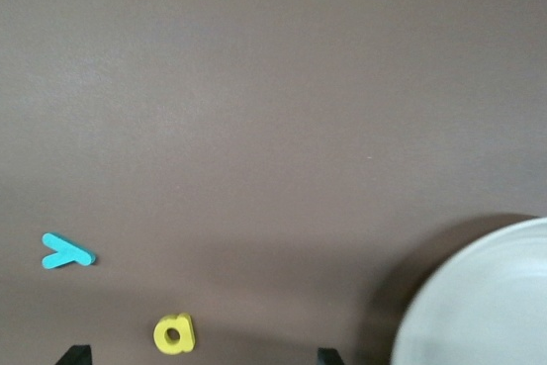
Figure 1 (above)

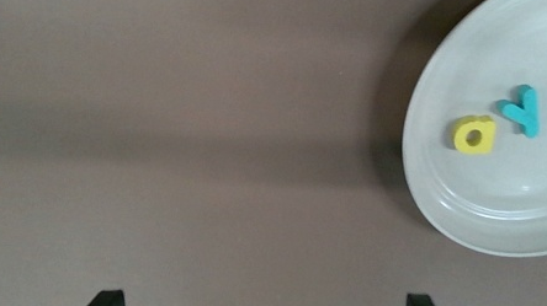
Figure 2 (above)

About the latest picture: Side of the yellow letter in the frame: right.
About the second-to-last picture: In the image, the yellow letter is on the left.
